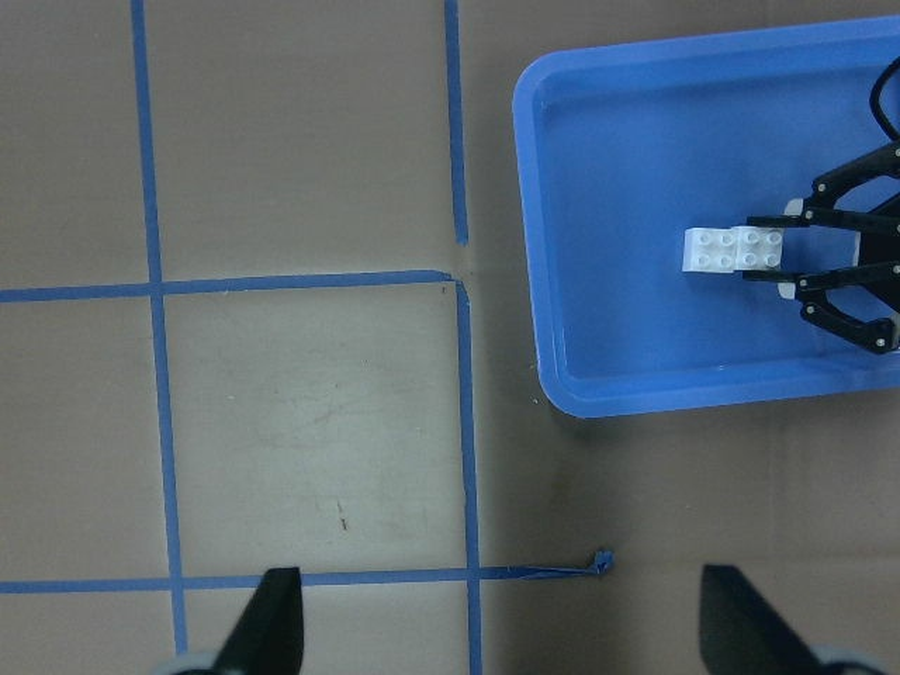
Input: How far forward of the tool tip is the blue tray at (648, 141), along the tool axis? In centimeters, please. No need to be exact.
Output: 36 centimeters
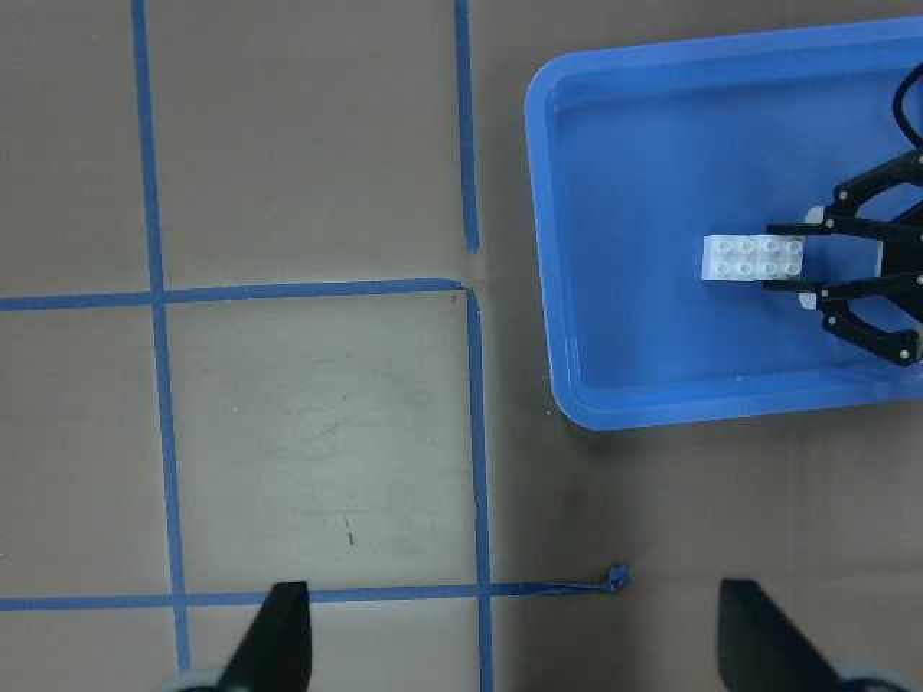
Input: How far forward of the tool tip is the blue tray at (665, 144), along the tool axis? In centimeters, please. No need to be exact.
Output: 36 centimeters
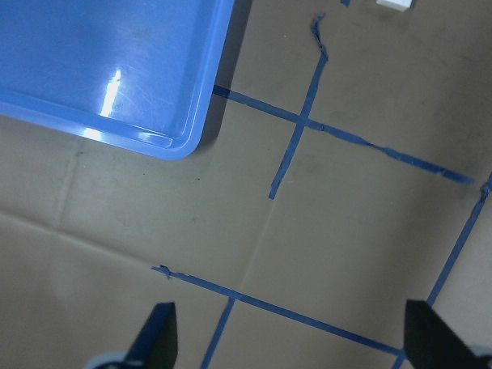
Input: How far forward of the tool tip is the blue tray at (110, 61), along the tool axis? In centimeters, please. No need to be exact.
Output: 29 centimeters
